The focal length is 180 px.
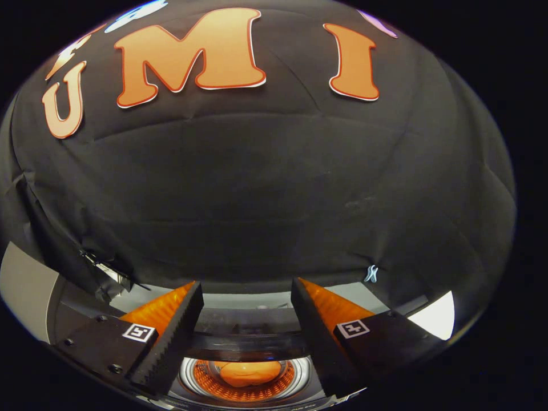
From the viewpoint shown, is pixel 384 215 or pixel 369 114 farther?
pixel 384 215

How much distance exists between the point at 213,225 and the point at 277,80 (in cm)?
53.6

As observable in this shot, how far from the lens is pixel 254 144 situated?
17.32 inches

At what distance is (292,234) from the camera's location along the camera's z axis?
2.157ft

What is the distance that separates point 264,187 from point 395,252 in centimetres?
85.5

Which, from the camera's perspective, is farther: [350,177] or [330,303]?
[350,177]

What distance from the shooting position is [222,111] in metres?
0.371

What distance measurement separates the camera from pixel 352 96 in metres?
0.378

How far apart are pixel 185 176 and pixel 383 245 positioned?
3.067 feet

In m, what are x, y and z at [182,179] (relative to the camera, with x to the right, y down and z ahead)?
(-0.253, -0.086, 0.468)

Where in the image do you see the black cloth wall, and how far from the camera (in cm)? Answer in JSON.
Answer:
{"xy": [247, 193], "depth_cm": 52.9}

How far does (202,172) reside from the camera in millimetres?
465

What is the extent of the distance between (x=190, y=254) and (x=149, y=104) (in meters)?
0.650

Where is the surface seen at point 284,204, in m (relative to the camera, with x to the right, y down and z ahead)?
(0.033, -0.003, 0.570)

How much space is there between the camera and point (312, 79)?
1.130 feet

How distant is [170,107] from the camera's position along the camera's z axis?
0.331m

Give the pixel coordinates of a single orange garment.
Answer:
(247,372)

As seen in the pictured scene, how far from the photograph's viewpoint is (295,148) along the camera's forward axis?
46.4 centimetres

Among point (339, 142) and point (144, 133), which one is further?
point (339, 142)
